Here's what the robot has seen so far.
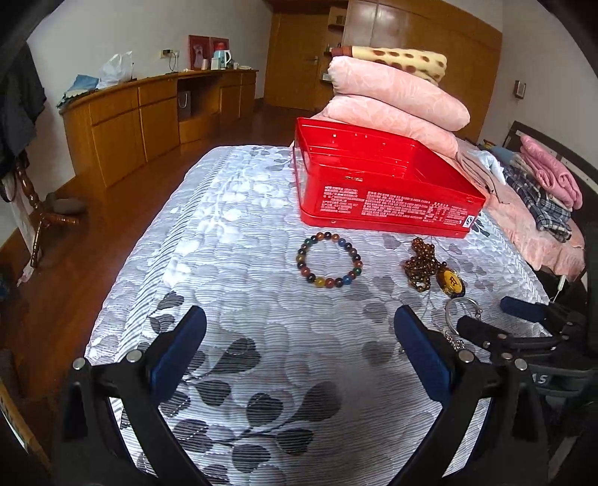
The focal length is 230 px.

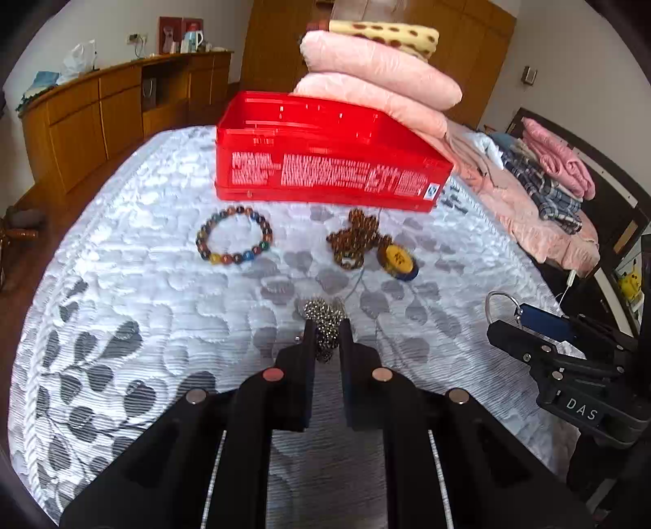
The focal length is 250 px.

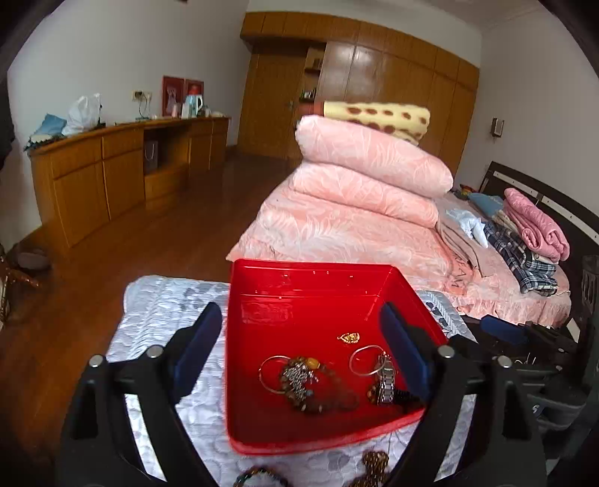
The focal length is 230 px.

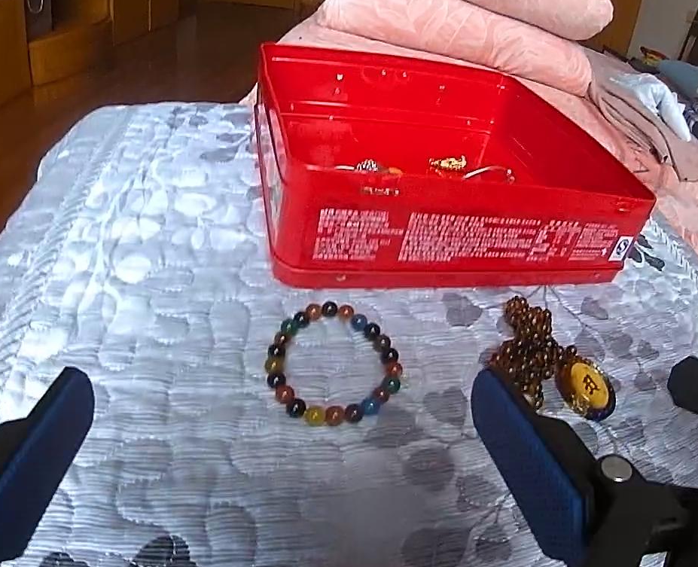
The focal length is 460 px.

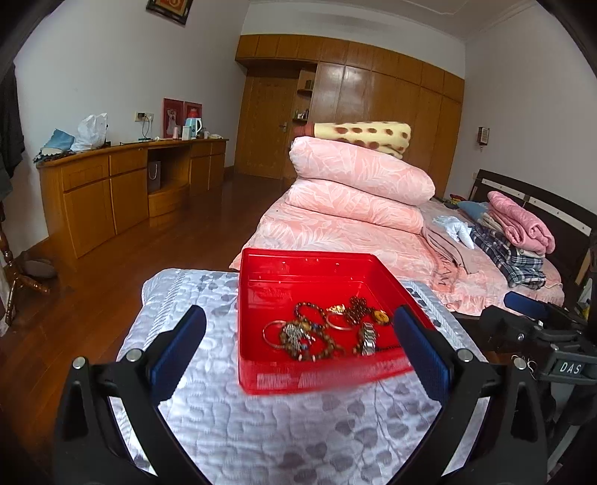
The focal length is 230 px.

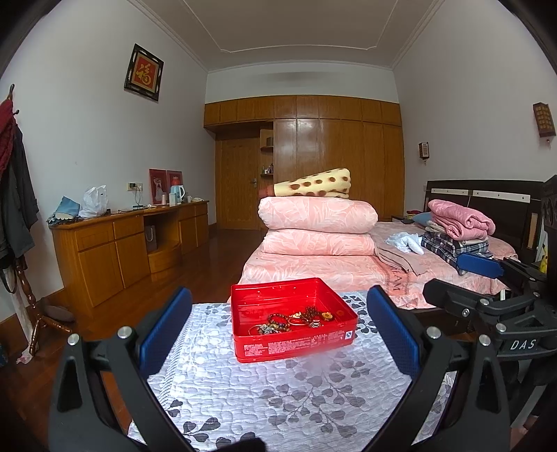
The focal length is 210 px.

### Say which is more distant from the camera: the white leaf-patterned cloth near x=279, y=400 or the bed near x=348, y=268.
the bed

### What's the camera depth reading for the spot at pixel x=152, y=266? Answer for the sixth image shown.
69.3 in

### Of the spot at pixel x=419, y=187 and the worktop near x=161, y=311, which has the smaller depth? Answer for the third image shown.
the worktop near x=161, y=311

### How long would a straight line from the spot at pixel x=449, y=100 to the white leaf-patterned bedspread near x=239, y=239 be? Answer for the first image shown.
41.5 in

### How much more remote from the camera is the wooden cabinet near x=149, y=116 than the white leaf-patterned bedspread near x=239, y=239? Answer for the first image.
35.3 in

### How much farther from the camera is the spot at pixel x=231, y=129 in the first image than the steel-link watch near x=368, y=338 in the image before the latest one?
69.1 in

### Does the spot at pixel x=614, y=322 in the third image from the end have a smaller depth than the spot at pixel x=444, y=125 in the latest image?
yes

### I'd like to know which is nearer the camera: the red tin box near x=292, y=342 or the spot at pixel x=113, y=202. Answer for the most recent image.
the red tin box near x=292, y=342

